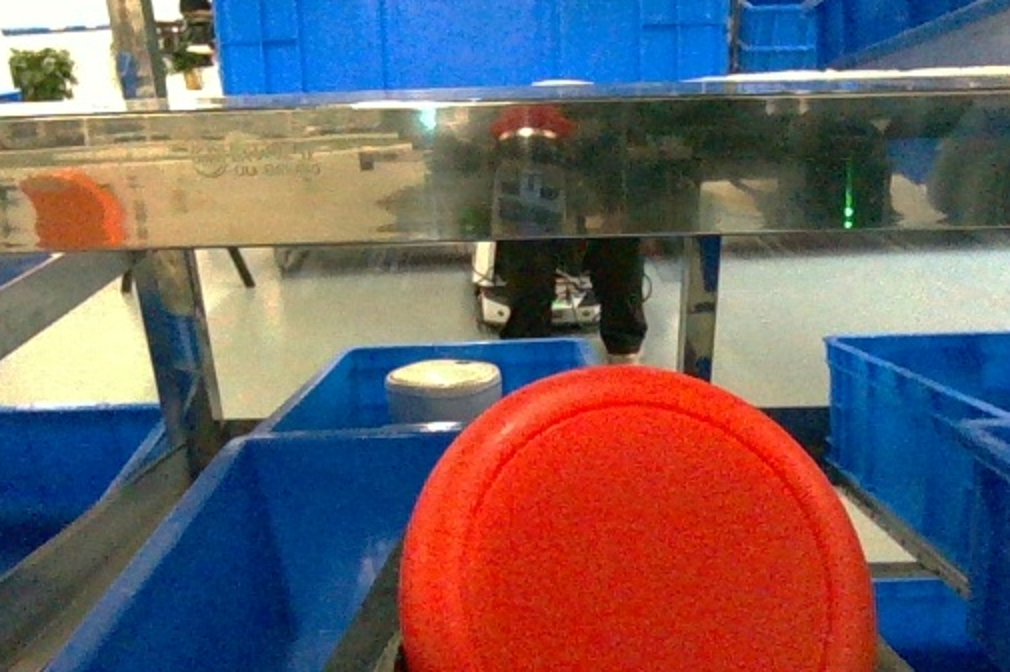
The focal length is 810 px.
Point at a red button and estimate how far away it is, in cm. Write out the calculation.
Pixel: (637, 575)
Edge pixels: (401, 580), (871, 580)
Size in the image = 871 − 401 = 470 px
Actual size ≈ 3.9 cm
Distance = focal length × actual size / size in the image = 810 × 3.9 / 470 = 6.7 cm
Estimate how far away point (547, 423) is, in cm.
6.8
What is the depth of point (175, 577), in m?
0.468
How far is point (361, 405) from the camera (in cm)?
106.2
